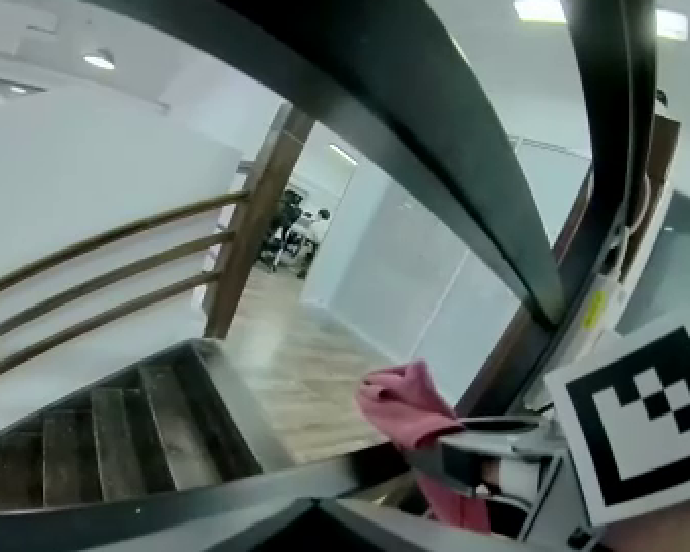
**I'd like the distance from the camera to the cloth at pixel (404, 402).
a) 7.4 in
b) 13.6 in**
a

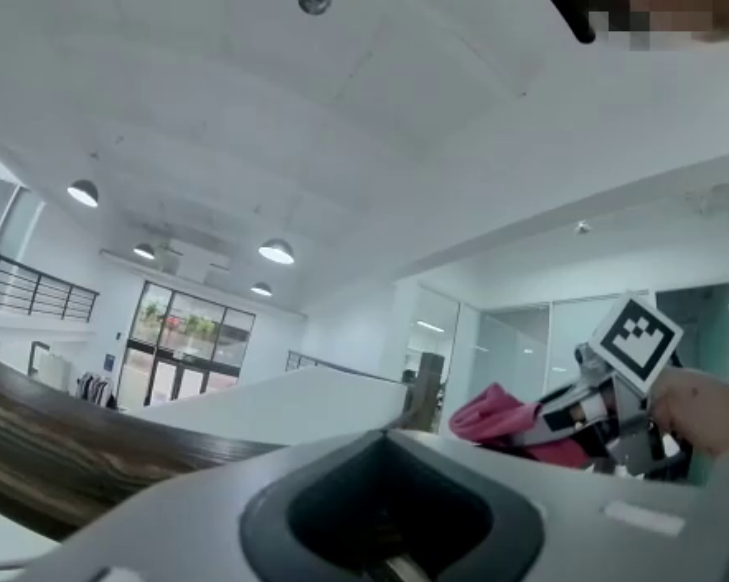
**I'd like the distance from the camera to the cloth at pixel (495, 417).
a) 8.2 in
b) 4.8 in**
a

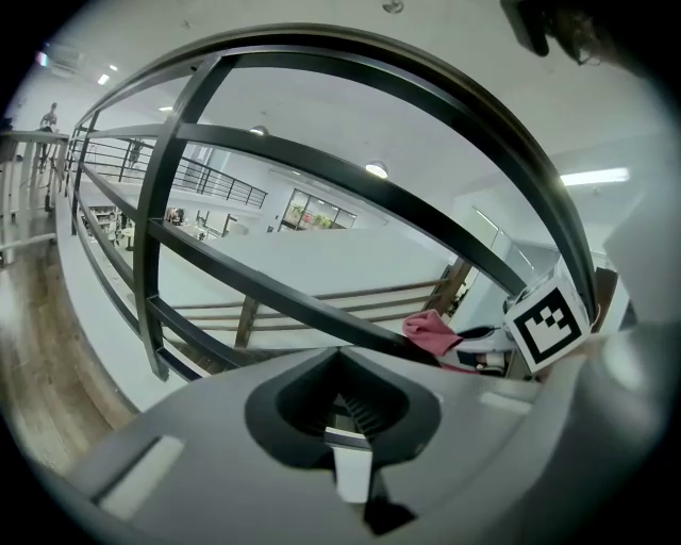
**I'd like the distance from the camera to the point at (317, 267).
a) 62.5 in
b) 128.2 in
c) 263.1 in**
a

